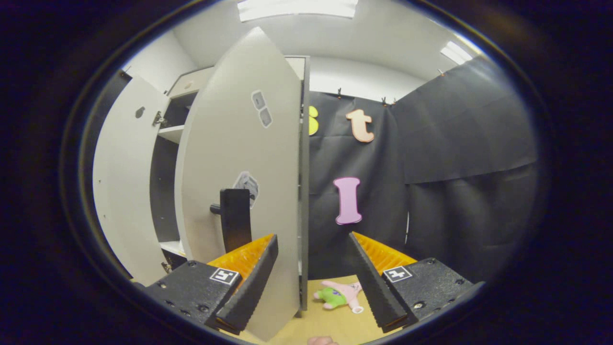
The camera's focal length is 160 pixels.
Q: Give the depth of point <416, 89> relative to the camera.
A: Depth: 58.1 cm.
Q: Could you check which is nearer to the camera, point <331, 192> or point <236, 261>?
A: Point <236, 261> is the nearer one.
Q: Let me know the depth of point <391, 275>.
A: 6.1 cm or so.
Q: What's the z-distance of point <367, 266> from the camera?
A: Roughly 8.5 cm.
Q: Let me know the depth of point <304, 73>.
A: The depth is 31.0 cm.
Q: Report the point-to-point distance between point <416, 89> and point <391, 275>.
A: About 101.5 cm apart.
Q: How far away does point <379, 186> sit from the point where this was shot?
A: The camera is 74.3 cm from point <379, 186>.
